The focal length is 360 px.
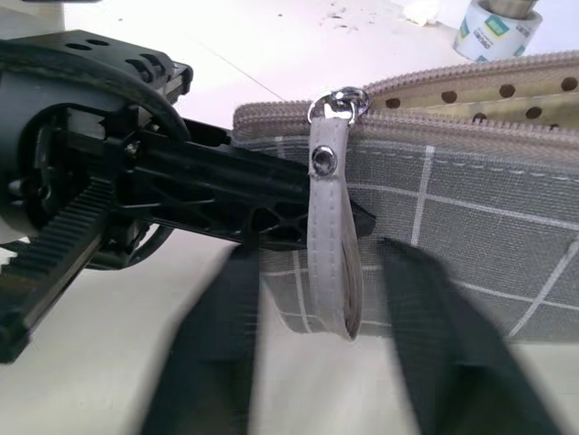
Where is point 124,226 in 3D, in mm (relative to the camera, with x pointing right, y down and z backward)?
(-48, 3, -104)

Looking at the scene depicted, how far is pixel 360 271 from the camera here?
105 millimetres

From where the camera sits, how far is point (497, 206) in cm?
10.5

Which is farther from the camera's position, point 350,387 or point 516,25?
point 516,25

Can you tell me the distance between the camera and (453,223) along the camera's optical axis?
0.111 m

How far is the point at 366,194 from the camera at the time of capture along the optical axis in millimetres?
110

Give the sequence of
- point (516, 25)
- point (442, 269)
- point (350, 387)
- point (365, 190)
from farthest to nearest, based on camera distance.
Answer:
point (516, 25)
point (350, 387)
point (365, 190)
point (442, 269)

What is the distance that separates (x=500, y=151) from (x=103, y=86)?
0.332 feet

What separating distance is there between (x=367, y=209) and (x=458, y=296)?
1.83 inches

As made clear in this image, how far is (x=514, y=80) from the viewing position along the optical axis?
0.329 feet

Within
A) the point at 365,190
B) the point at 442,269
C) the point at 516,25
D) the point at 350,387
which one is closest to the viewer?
the point at 442,269

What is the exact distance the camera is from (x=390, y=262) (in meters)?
0.085

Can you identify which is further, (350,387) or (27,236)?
(350,387)

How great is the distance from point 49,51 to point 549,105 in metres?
0.131

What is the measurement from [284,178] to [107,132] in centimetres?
4.7

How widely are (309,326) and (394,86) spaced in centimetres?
10.2

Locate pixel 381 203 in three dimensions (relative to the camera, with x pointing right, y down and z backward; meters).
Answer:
(0.028, -0.004, -0.111)

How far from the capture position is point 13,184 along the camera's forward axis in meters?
0.087

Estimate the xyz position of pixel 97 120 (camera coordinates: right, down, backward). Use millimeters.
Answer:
(-51, -25, -94)

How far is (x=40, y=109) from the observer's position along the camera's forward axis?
8.3cm

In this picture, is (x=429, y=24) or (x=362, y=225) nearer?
(x=362, y=225)

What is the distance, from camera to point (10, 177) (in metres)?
0.087

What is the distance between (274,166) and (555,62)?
0.080 m
